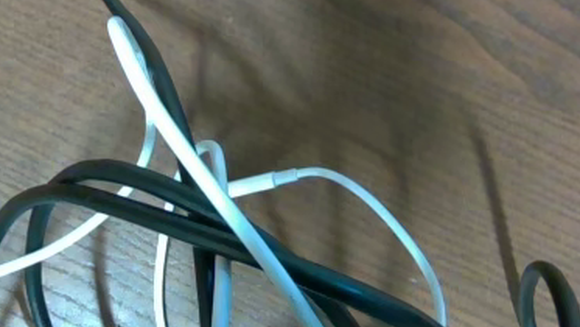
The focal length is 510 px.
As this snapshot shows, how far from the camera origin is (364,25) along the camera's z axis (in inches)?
7.93

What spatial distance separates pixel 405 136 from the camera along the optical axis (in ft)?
0.66

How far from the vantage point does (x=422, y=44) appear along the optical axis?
0.20 metres

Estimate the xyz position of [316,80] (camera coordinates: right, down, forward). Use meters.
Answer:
(0.009, -0.031, 0.196)

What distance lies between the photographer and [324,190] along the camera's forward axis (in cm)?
19.3

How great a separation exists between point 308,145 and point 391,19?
5.8 cm

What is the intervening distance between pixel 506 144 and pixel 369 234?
63 mm

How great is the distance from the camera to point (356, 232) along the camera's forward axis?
19.4 centimetres

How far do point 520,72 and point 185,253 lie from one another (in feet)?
0.48

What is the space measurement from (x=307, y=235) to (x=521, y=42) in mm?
112

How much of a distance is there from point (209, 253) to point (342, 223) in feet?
0.33

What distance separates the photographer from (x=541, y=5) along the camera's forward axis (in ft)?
0.70

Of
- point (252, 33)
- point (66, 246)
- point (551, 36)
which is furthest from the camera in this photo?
point (551, 36)

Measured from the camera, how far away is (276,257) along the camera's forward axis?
0.10m

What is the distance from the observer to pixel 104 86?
0.18 meters

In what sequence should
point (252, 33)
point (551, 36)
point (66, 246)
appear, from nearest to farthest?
point (66, 246) < point (252, 33) < point (551, 36)

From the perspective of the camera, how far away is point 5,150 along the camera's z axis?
0.17 m

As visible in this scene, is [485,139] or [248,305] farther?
[485,139]

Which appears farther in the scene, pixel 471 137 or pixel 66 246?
pixel 471 137

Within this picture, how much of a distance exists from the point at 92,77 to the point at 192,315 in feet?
0.31

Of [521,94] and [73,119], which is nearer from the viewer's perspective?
[73,119]

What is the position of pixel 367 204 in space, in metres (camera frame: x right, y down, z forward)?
(0.028, 0.016, 0.195)

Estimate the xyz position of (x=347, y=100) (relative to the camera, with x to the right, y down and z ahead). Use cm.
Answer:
(2.1, -2.4, 19.8)
